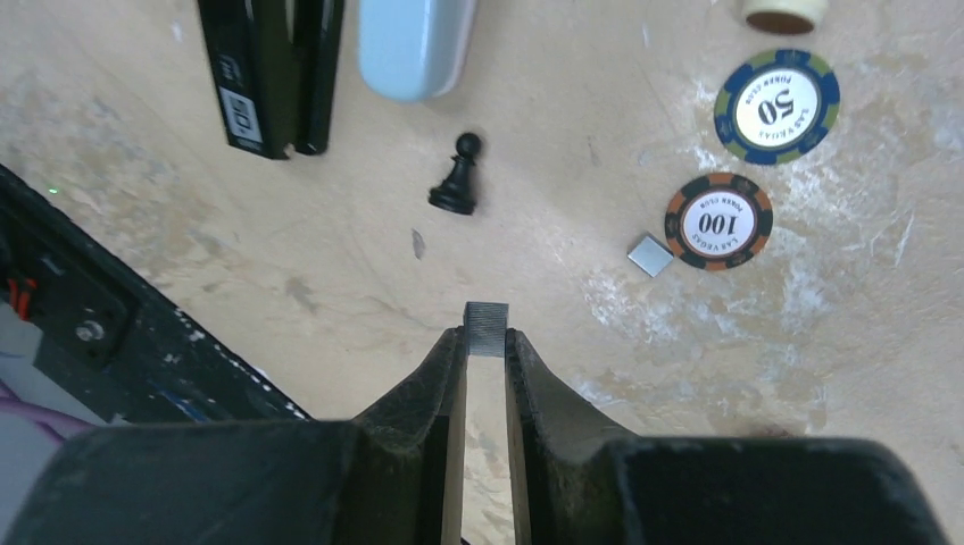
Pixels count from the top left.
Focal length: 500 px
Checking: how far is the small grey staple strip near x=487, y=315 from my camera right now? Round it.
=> Approx. 0.14 meters.
